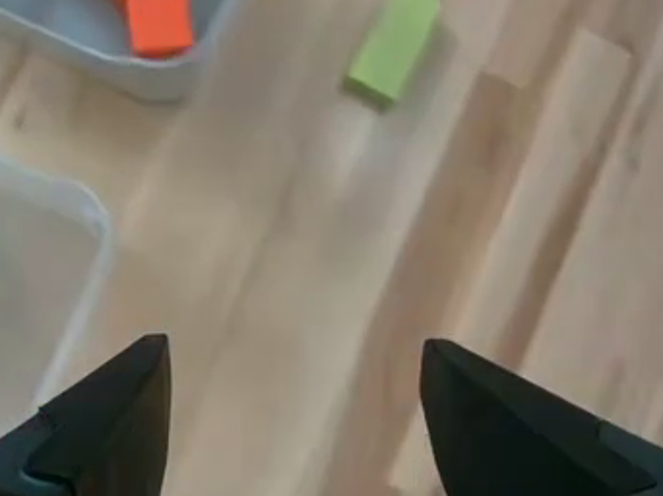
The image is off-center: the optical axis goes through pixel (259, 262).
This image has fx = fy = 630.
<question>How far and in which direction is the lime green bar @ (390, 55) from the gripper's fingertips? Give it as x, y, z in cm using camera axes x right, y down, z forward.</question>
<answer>(6.0, -12.8, 22.1)</answer>
